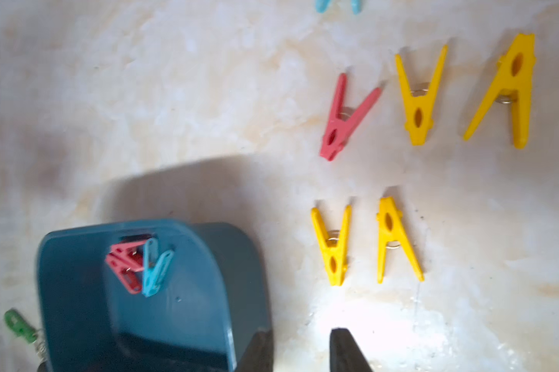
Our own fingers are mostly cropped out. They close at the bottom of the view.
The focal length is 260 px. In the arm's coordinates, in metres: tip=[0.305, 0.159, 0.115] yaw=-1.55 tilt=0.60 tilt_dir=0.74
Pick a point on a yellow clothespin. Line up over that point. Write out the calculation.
Yellow clothespin: at (509, 90)
Where the gripper would land: (357, 273)
Offset right in the image: about 0.085 m
Offset up in the image: about 0.109 m
Image right, in the arm's axes = (cos(yaw), sin(yaw)) = (cos(-1.55), sin(-1.55)) = (0.021, -1.000)
Image up, in the arm's axes = (-sin(yaw), cos(yaw)) = (1.000, 0.021)
Move = offset right * image right + offset up * image up = 0.085 * (0.021, -1.000) + 0.109 * (1.000, 0.021) = (0.111, -0.083) m
New position = tip + move = (0.305, 0.159) + (0.111, -0.083) = (0.416, 0.076) m
Distance to move = sqrt(0.111^2 + (-0.083)^2) = 0.139 m
Lined up before moving (within 0.02 m)? 0.139 >= 0.02, so no
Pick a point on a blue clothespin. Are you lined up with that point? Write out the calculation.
Blue clothespin: at (156, 264)
Where the gripper would land: (357, 273)
Offset right in the image: about -0.204 m
Offset up in the image: about -0.013 m (as if seen from straight overhead; perspective puts the point's pixel above the landing spot)
Image right, in the arm's axes = (cos(yaw), sin(yaw)) = (cos(-1.55), sin(-1.55)) = (0.021, -1.000)
Image up, in the arm's axes = (-sin(yaw), cos(yaw)) = (1.000, 0.021)
Move = offset right * image right + offset up * image up = -0.204 * (0.021, -1.000) + (-0.013) * (1.000, 0.021) = (-0.017, 0.204) m
New position = tip + move = (0.305, 0.159) + (-0.017, 0.204) = (0.288, 0.363) m
Distance to move = sqrt((-0.017)^2 + 0.204^2) = 0.205 m
Lined up (within 0.02 m)? 0.205 >= 0.02, so no
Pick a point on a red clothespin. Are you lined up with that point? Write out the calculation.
Red clothespin: at (340, 128)
Where the gripper would land: (357, 273)
Offset right in the image: about -0.010 m
Offset up in the image: about 0.098 m
Image right, in the arm's axes = (cos(yaw), sin(yaw)) = (cos(-1.55), sin(-1.55)) = (0.021, -1.000)
Image up, in the arm's axes = (-sin(yaw), cos(yaw)) = (1.000, 0.021)
Move = offset right * image right + offset up * image up = -0.010 * (0.021, -1.000) + 0.098 * (1.000, 0.021) = (0.098, 0.012) m
New position = tip + move = (0.305, 0.159) + (0.098, 0.012) = (0.403, 0.171) m
Distance to move = sqrt(0.098^2 + 0.012^2) = 0.099 m
Lined up (within 0.02 m)? 0.099 >= 0.02, so no
